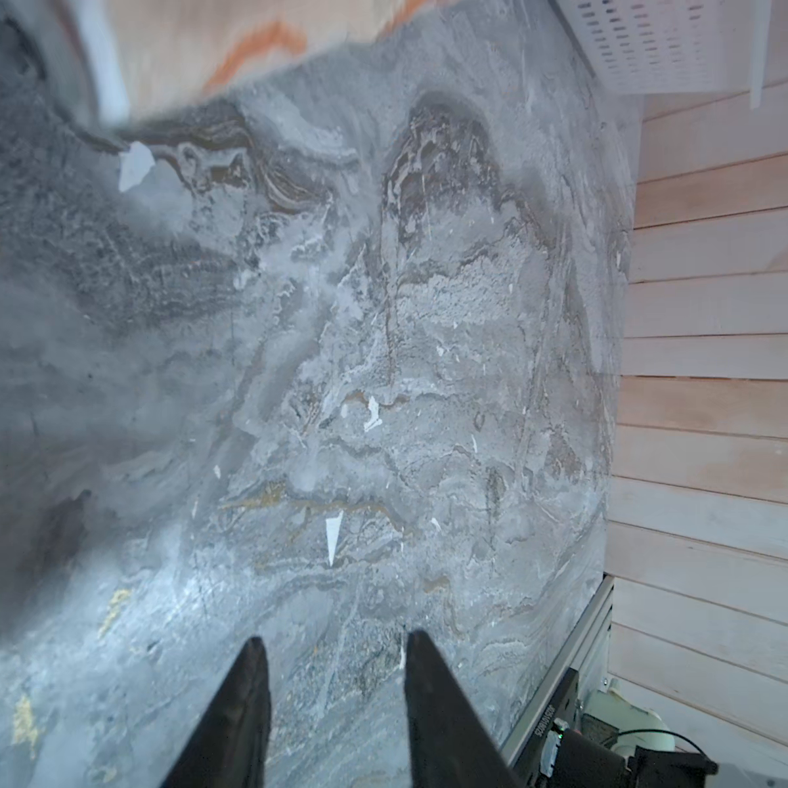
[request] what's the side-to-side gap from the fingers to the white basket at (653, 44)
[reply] 21.9 centimetres to the right.
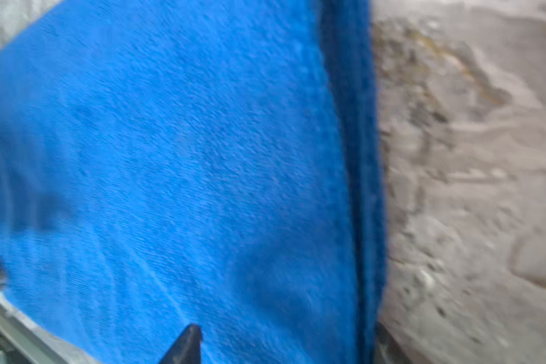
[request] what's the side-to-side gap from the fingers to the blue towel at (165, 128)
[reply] 4.0 centimetres to the left.
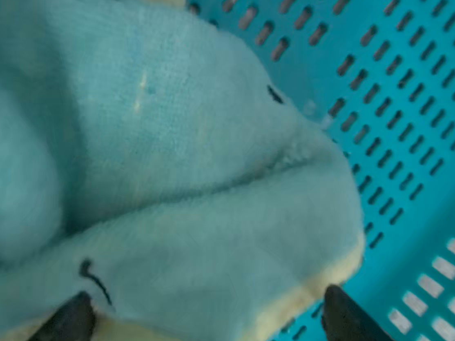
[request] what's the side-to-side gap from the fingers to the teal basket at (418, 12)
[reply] 9.6 centimetres to the right.
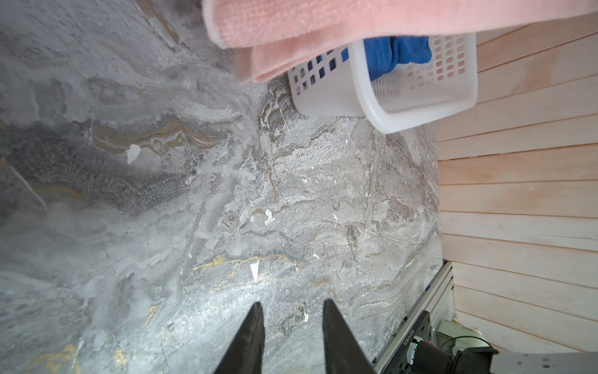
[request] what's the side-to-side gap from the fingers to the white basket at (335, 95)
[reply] 3.7 centimetres to the right.
